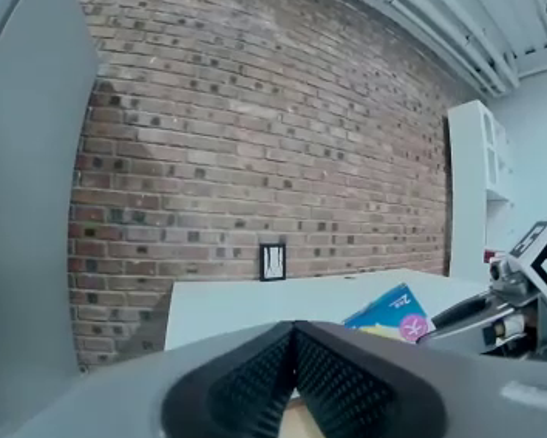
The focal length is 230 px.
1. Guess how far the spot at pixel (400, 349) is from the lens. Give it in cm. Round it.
Approx. 7 cm
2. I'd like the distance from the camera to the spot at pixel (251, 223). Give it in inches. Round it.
Approx. 37 in
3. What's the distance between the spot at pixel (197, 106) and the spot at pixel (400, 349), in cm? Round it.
Approx. 97 cm
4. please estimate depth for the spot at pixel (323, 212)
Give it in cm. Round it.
Approx. 106 cm
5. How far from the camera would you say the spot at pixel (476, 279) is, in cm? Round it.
Approx. 122 cm
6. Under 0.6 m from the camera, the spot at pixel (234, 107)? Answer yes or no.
No
